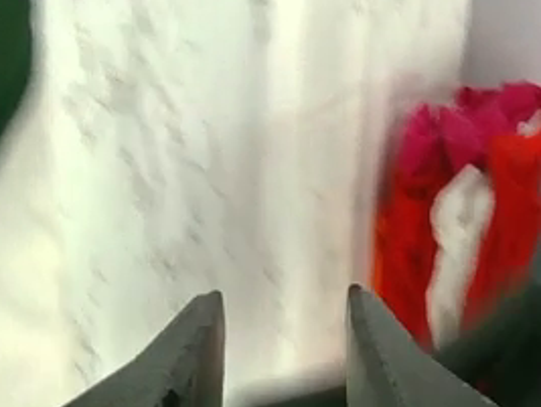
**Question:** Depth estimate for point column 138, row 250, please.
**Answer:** About 0.265 m

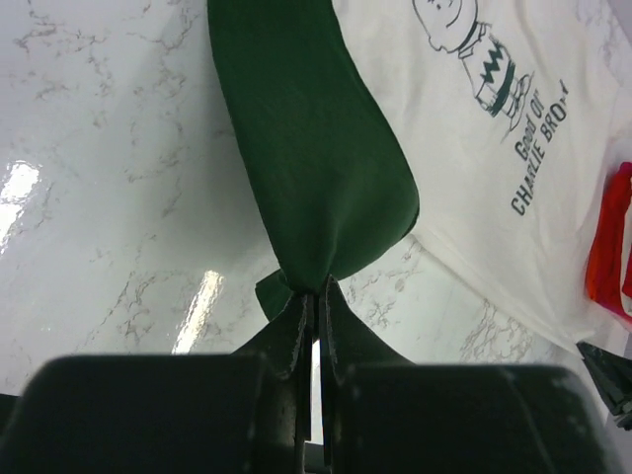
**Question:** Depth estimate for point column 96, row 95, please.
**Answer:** About 0.244 m

